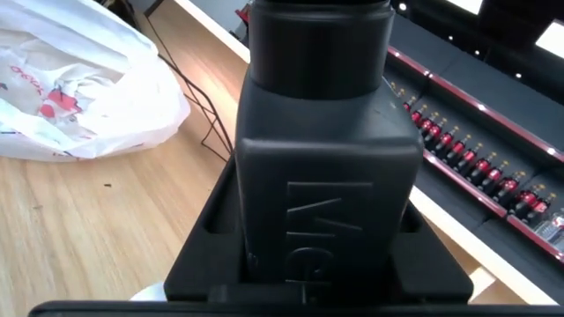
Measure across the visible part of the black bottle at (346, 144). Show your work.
Physical span ≈ 3.7 cm
Edge pixels: (236, 144), (422, 145)
Apparent span = sqrt((422 - 236)^2 + (145 - 144)^2) = 186 px
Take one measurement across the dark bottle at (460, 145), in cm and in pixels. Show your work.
Physical span ≈ 22.3 cm
Edge pixels: (447, 163), (470, 134)
Apparent span = sqrt((470 - 447)^2 + (163 - 134)^2) = 37 px
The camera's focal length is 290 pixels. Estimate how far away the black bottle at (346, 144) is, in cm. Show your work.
Depth = focal length * physical span / apparent span = 290 * 3.7 / 186 = 5.8 cm
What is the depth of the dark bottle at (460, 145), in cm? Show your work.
Depth = focal length * physical span / apparent span = 290 * 22.3 / 37 = 174.8 cm
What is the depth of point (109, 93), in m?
0.362
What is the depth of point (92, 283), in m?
0.189
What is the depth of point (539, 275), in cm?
150.3
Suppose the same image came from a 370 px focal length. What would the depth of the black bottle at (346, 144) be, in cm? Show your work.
Depth = focal length * physical span / apparent span = 370 * 3.7 / 186 = 7.4 cm
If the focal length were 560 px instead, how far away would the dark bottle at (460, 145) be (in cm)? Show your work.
Depth = focal length * physical span / apparent span = 560 * 22.3 / 37 = 337.5 cm
